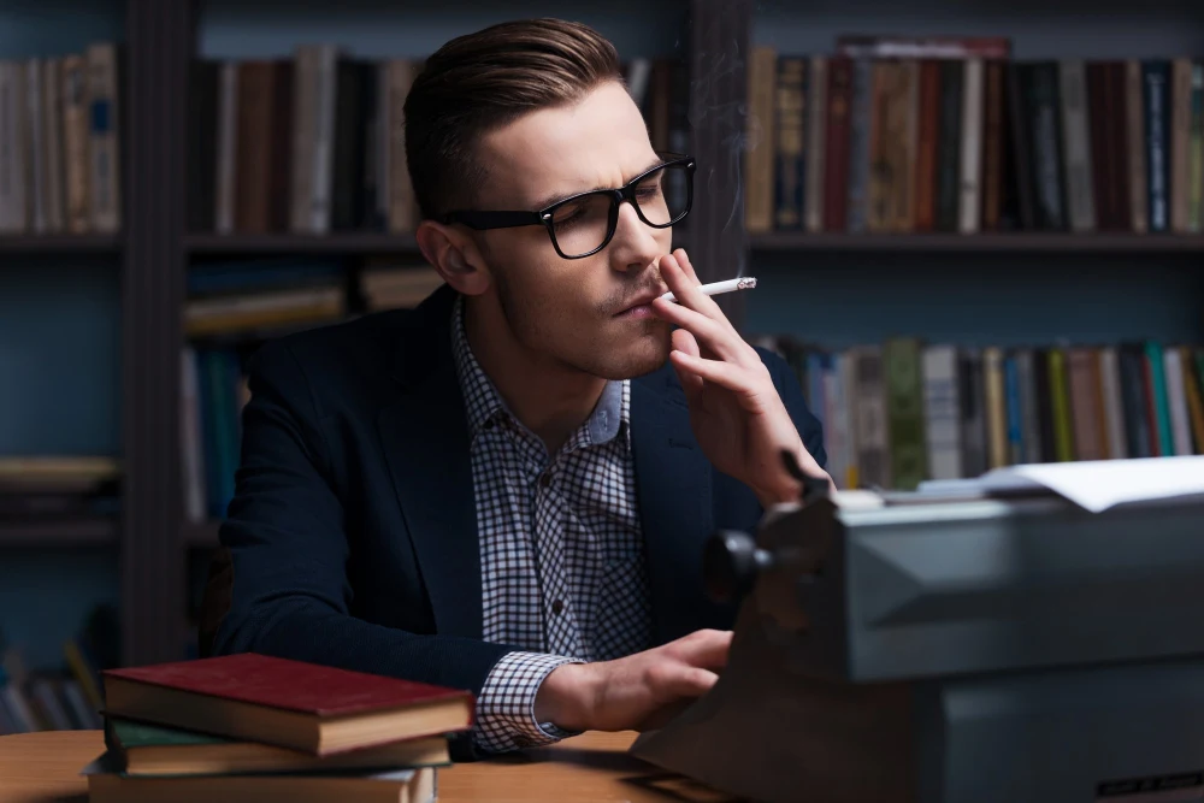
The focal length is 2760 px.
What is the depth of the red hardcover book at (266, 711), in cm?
166.3
